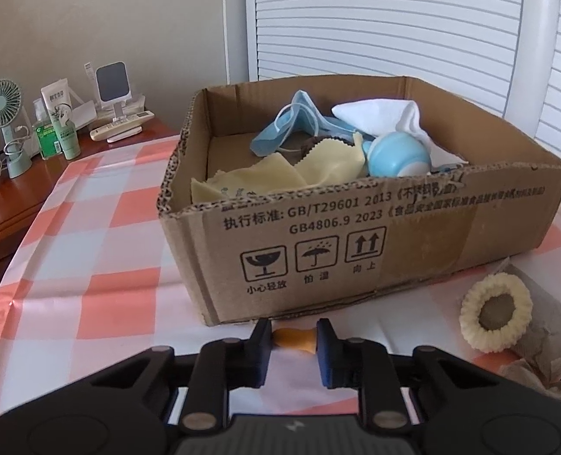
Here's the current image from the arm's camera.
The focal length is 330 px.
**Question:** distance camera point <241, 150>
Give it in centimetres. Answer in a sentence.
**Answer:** The depth of point <241, 150> is 31.4 centimetres.

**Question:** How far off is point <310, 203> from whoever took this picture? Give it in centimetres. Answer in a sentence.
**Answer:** The camera sees point <310, 203> at a depth of 12.8 centimetres.

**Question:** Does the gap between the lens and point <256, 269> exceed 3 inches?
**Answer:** Yes

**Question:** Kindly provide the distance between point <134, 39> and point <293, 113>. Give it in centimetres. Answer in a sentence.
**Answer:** The vector from point <134, 39> to point <293, 113> has a length of 68.8 centimetres.

